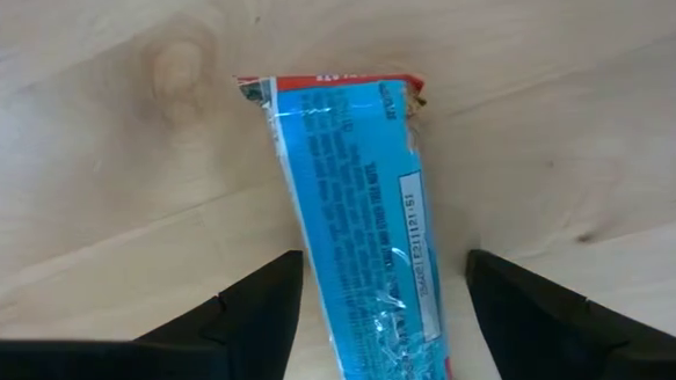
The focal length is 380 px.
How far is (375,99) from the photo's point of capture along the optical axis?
0.085m

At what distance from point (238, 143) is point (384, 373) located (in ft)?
0.258

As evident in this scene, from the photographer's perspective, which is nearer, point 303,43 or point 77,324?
point 303,43

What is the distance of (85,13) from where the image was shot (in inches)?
3.87

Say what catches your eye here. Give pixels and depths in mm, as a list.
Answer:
- worktop (103,162): 111 mm
- blue granola bar (360,220): 93 mm

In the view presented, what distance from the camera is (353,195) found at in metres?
0.091

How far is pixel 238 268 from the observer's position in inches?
4.72

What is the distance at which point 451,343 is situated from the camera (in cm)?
12.5

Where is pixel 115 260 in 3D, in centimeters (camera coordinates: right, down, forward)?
(-7.3, 2.3, 12.2)

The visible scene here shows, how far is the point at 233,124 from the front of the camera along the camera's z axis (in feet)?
0.346

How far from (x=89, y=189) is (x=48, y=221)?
20mm

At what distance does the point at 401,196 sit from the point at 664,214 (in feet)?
0.260

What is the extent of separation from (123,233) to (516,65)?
0.409 ft

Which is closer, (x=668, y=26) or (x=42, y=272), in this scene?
(x=668, y=26)

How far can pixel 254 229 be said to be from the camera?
11.5cm

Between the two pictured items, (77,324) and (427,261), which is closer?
(427,261)

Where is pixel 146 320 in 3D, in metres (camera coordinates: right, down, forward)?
(-0.067, 0.046, 0.129)

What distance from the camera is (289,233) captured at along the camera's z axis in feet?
0.378
